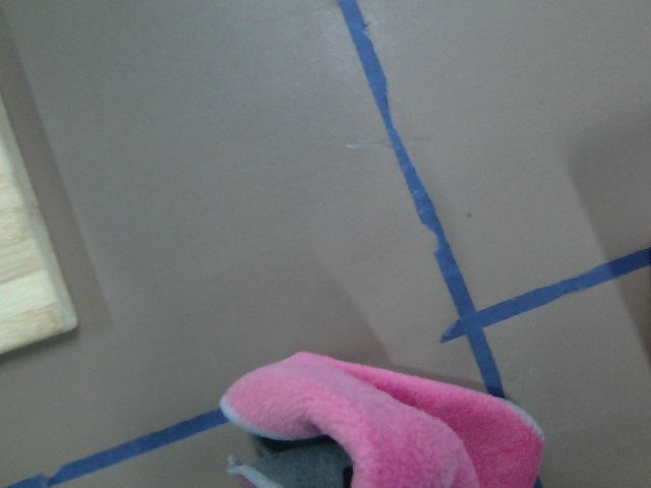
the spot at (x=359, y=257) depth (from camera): 27 centimetres
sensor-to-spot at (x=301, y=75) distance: 27 centimetres
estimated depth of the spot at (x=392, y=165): 27 centimetres
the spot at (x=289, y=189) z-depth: 27 centimetres
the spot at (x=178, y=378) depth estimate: 28 centimetres
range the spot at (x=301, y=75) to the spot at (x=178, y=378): 19 centimetres
